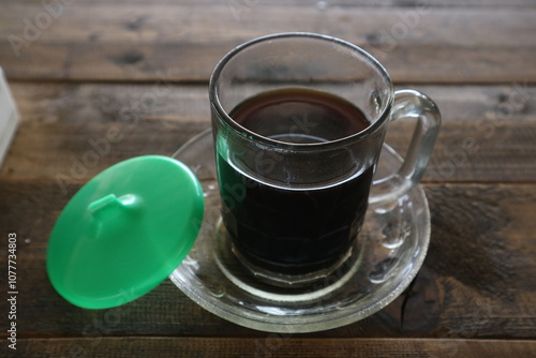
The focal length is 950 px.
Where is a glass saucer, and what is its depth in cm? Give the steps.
Position in the image: (322, 297)
Opposite edges: (169, 276), (422, 260)
Size in pixels = sqrt((422 - 169)**2 + (276 - 260)**2) = 254 px
Actual size ~ 12.4 cm
Depth = focal length * actual size / size in pixels = 950 * 12.4 / 254 = 46.4 cm
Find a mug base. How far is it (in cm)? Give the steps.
Position in the image: (279, 280)
Opposite edges: (217, 264), (345, 282)
Size in pixels = sqrt((345 - 217)**2 + (282 - 264)**2) = 129 px
Actual size ~ 6.4 cm
Depth = focal length * actual size / size in pixels = 950 * 6.4 / 129 = 47.1 cm
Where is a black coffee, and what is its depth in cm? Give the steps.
Position in the image: (299, 209)
Opposite edges: (288, 273), (301, 91)
Size in pixels = sqrt((301 - 288)**2 + (273 - 91)**2) = 182 px
Actual size ~ 8.7 cm
Depth = focal length * actual size / size in pixels = 950 * 8.7 / 182 = 45.4 cm
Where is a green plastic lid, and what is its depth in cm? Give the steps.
Position in the image: (124, 232)
Opposite edges: (59, 293), (190, 170)
Size in pixels = sqrt((190 - 59)**2 + (293 - 170)**2) = 180 px
Actual size ~ 8.4 cm
Depth = focal length * actual size / size in pixels = 950 * 8.4 / 180 = 44.3 cm
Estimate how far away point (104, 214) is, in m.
0.450
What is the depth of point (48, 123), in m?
0.556
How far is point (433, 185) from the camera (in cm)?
52.0
